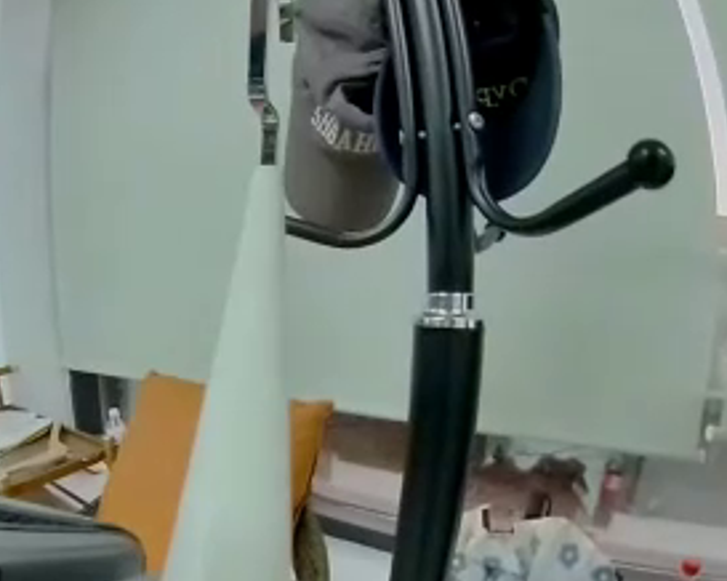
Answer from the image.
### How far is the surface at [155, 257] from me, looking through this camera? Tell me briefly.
Approximately 1.000 m.

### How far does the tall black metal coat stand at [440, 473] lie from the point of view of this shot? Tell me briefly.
Close to 0.277 m.

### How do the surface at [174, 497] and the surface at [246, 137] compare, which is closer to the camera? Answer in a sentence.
It's the surface at [174, 497].

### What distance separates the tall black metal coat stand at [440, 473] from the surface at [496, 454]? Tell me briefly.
roughly 0.853 m

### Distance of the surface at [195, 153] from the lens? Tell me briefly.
Approximately 0.955 m.

